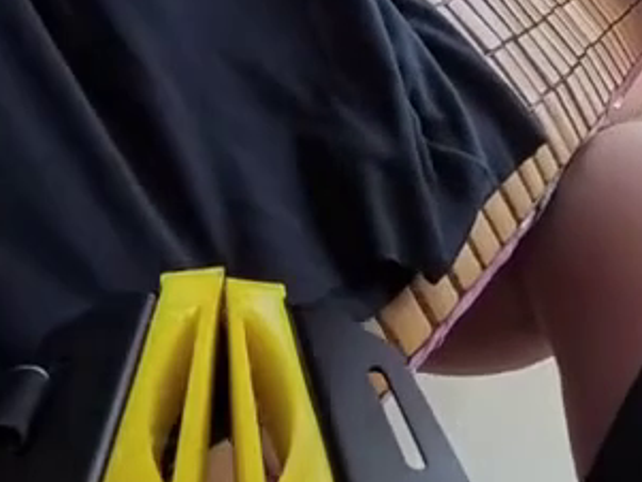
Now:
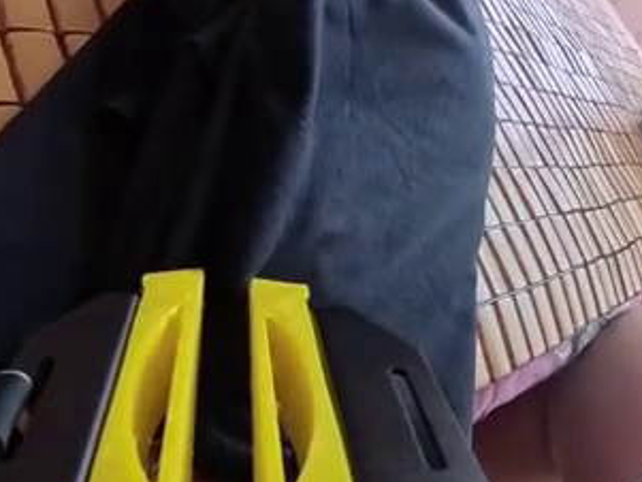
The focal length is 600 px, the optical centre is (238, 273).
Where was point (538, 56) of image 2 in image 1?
out of view
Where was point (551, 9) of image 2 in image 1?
out of view
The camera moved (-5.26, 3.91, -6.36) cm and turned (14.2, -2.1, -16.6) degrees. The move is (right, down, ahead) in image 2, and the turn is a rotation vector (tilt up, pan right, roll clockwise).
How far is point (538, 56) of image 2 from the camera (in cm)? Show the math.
Match in image 1: out of view, so can't triangulate
Depth by eye ≈ 48.6 cm
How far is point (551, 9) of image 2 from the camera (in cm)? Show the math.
Match in image 1: out of view, so can't triangulate
Depth by eye ≈ 60.8 cm
